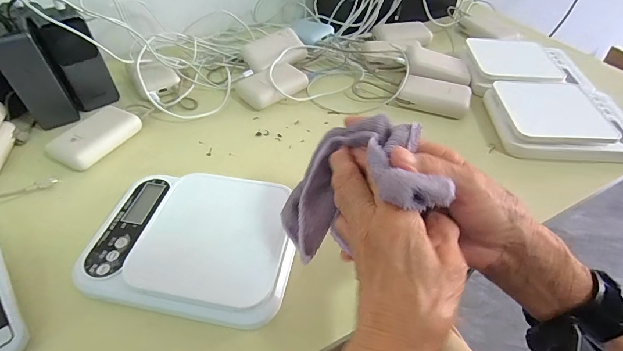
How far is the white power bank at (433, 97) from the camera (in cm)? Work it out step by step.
Edges: (401, 89), (469, 104)
Physical span ≈ 10.4 cm
Span in pixels = √((469 − 401)² + (104 − 89)²) = 70 px
Focal length ≈ 350 px
Distance = focal length × physical span ÷ span in pixels = 350 × 10.4 ÷ 70 = 52.0 cm
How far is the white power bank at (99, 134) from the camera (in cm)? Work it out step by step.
Edges: (59, 162), (131, 112)
Physical span ≈ 11.3 cm
Span in pixels = √((131 − 59)² + (162 − 112)²) = 88 px
Distance = focal length × physical span ÷ span in pixels = 350 × 11.3 ÷ 88 = 44.9 cm
